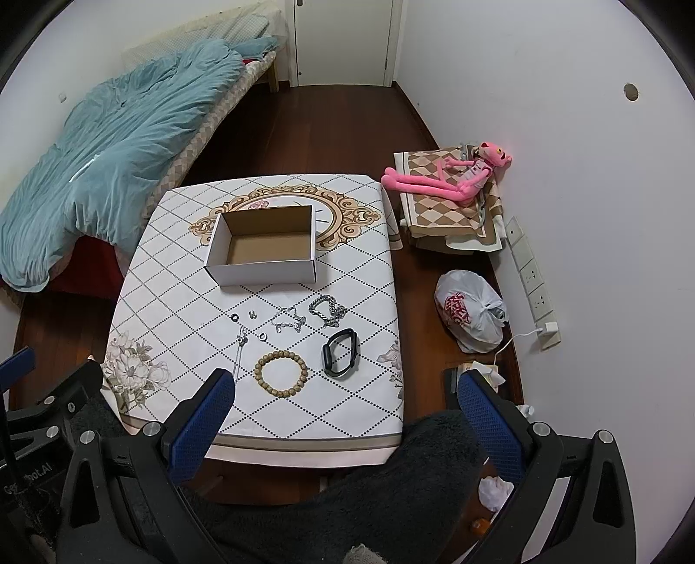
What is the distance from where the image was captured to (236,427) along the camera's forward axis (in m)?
0.35

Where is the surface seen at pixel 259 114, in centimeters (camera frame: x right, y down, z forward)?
(-64.8, -136.1, 161.1)

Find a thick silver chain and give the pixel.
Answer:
[328, 310]

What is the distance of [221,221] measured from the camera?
1.447 feet

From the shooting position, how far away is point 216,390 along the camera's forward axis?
3.44 inches

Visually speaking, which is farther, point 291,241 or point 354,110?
point 354,110

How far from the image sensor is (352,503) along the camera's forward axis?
0.27 metres

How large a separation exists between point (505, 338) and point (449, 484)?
0.71 metres

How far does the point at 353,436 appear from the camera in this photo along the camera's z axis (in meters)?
0.35

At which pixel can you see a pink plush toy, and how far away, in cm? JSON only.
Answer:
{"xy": [465, 191], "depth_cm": 75.4}

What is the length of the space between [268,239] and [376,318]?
0.26m

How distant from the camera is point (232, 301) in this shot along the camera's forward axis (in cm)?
44.0

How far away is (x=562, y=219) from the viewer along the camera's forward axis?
0.53 metres

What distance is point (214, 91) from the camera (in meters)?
0.75

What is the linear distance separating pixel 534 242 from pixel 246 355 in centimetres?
82.8

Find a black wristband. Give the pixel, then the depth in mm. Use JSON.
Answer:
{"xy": [341, 354], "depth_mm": 407}

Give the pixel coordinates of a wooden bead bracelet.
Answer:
(281, 373)

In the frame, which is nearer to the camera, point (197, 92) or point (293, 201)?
point (293, 201)

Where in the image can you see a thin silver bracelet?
(289, 322)

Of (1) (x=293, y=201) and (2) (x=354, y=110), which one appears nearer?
(1) (x=293, y=201)

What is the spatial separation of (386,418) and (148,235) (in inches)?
25.22

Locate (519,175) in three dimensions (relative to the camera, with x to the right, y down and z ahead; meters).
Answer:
(0.573, -0.397, 0.683)

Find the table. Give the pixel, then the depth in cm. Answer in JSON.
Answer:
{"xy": [174, 304], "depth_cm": 43.2}
